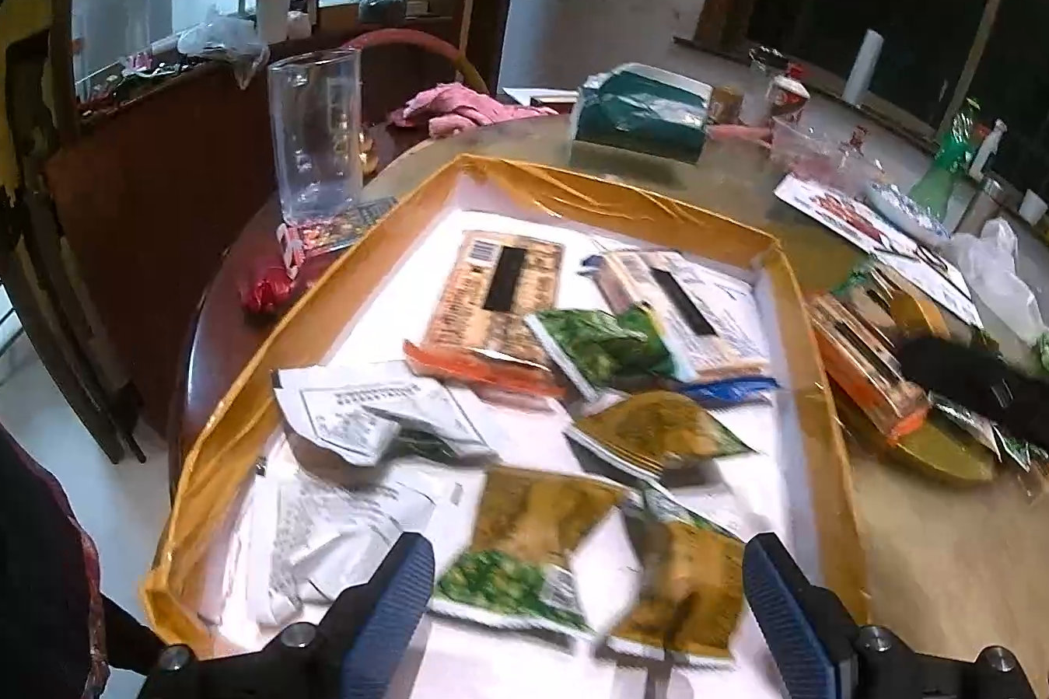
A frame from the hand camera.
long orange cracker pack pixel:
(495, 308)
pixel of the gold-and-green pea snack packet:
(526, 549)
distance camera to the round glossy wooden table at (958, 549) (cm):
24.5
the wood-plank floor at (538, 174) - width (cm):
not in the image
